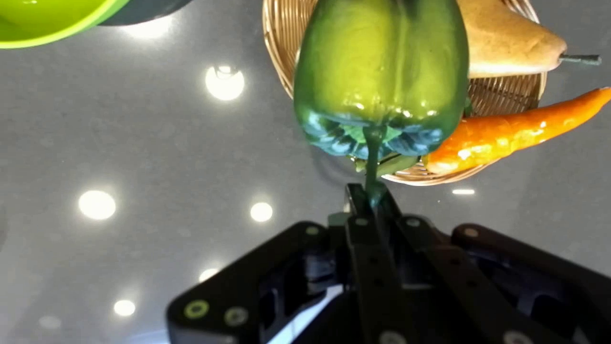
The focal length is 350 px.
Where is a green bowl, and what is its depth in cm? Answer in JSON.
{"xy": [39, 22], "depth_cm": 22.4}
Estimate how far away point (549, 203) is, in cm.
39.0
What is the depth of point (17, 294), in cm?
38.4
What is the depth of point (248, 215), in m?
0.363
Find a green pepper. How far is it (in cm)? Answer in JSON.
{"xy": [383, 68], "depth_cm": 13.7}
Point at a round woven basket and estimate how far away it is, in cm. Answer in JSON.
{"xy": [508, 94], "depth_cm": 28.7}
